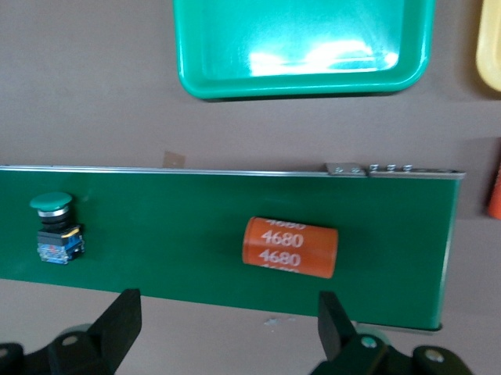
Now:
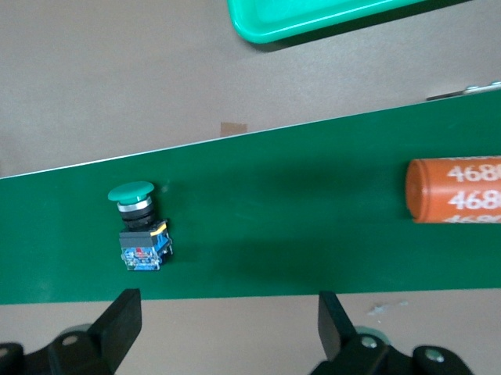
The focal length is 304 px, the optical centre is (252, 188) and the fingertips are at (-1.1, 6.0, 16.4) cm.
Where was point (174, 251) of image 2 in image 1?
[85, 250]
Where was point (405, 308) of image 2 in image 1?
[292, 324]
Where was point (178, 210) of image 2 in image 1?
[92, 219]
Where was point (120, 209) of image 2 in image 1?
[40, 214]
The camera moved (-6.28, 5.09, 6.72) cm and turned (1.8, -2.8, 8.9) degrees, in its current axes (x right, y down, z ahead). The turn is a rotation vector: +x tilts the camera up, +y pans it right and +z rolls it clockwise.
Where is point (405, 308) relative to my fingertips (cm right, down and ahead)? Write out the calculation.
Same point in image 1: (292, 324)
Lens distortion: small
Without the rotation = (292, 324) rotated by (-1.8, 2.8, -8.9) degrees = (330, 328)
Shift in x = 330 - 405 = -75 px
Pixels from centre = 330 - 252 = 78 px
Depth = (focal length * move right - pixels from centre * move ahead) / shift = (304 * (-6.28) - 78 * 6.72) / (-75) = (-1909.12 - 524.16) / (-75) = -2433.28 / (-75) = 32.4 cm
Right of the camera ~ 16.5 cm
Down from the camera ~ 13.0 cm
From the fingertips = (right, down, depth) - fingertips = (16.5, 13.0, 32.4) - (-1.1, 6.0, 16.4) = (17.6, 7.0, 16.0) cm
Between the fingers? no
